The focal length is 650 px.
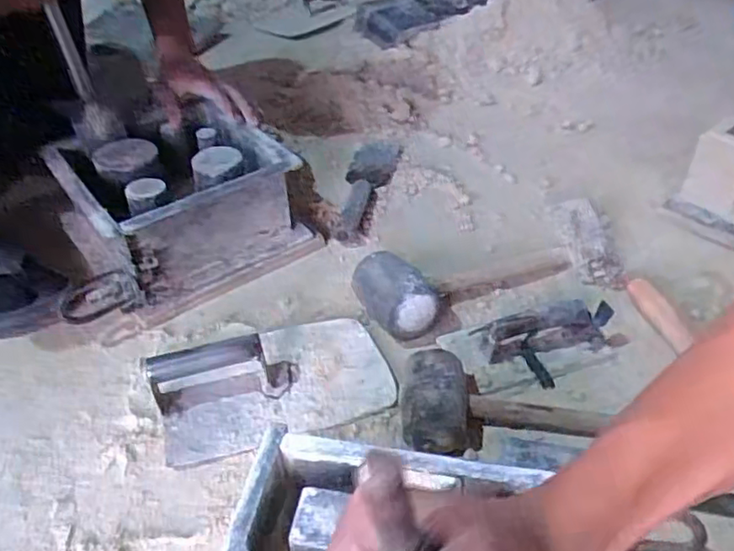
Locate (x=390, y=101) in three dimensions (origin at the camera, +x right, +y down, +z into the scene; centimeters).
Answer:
(4.1, -30.0, 112.0)

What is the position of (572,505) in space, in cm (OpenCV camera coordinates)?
(8.3, 9.3, 26.2)

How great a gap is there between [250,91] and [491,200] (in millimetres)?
508

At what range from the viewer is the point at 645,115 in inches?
45.80

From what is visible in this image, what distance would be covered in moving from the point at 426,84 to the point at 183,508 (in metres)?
0.907

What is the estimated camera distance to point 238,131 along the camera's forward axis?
80.8 cm

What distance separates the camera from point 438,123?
1.101 metres

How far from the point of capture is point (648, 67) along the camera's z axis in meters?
1.316

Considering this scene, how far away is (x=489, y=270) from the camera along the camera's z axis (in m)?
0.777

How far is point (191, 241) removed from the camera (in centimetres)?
73.0

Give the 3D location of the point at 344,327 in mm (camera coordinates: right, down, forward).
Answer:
(-24, 56, 706)

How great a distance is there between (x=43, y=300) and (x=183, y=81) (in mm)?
311

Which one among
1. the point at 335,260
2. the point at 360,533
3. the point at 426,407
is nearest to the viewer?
the point at 360,533

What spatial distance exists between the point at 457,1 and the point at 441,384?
1043 millimetres

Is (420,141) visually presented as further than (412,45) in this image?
No

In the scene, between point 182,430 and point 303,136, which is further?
point 303,136

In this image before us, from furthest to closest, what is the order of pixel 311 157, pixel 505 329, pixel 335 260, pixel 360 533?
pixel 311 157
pixel 335 260
pixel 505 329
pixel 360 533

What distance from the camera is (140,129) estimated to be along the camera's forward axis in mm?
808

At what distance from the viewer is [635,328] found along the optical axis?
0.762 m

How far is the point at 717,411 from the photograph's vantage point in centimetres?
27.5

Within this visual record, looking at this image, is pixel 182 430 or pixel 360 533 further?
pixel 182 430

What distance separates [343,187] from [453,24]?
564mm

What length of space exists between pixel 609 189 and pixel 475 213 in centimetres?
21.1
